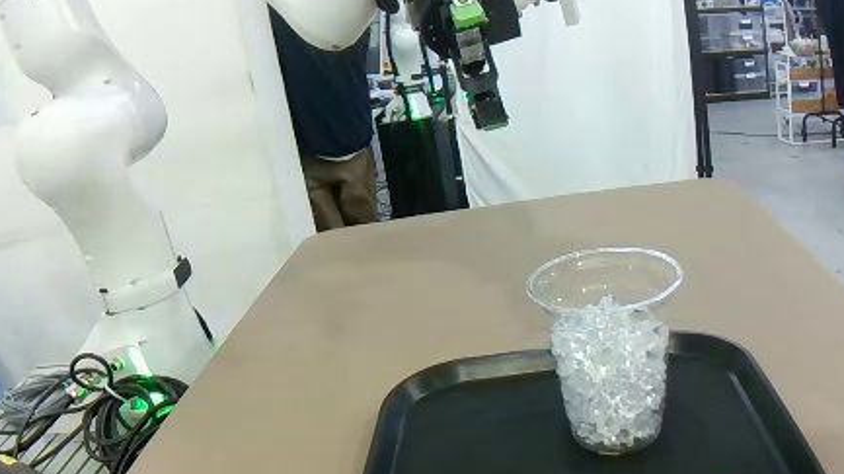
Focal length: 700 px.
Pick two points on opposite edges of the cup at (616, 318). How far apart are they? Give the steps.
Actual span ≈ 12.3 cm
Edge pixels: (594, 250), (655, 437)
Span in pixels = √((655 - 594)² + (437 - 250)²) = 197 px
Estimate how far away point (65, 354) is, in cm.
209.2
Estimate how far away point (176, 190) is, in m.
1.79
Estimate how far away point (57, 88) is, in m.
0.70
